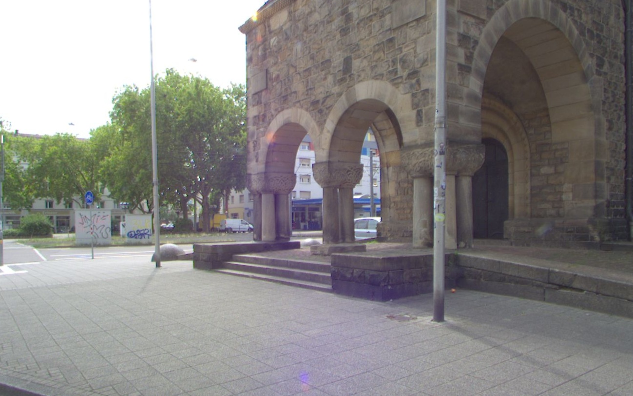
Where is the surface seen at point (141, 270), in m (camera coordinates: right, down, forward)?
(-4.83, 1.91, 12.80)

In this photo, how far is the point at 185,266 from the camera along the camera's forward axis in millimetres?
13445

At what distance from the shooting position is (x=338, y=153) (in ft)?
36.8

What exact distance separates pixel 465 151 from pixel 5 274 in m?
12.9

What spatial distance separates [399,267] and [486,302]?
1325 mm

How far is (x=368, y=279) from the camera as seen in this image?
746 cm

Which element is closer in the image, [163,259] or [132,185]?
[163,259]

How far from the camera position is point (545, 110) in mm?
12788

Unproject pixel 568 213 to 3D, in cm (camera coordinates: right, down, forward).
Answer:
(615, 39, 1224)

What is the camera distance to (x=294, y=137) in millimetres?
13289

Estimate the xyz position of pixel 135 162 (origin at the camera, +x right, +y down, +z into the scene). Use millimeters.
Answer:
(-22513, -4304, 58322)

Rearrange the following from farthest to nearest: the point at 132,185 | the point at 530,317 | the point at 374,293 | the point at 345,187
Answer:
the point at 132,185 → the point at 345,187 → the point at 374,293 → the point at 530,317

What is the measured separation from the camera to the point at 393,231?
16.7m

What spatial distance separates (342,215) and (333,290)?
3.54 meters

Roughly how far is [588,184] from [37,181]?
83.9m

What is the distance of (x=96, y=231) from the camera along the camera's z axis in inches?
1110

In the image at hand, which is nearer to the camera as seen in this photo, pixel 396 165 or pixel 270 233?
pixel 270 233

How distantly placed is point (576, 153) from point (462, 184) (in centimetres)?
488

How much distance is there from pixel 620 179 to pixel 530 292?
7.00 m

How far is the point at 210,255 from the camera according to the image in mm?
12041

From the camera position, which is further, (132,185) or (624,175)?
(132,185)

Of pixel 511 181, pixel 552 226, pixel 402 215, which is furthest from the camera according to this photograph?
pixel 402 215

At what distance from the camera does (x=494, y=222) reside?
14859mm
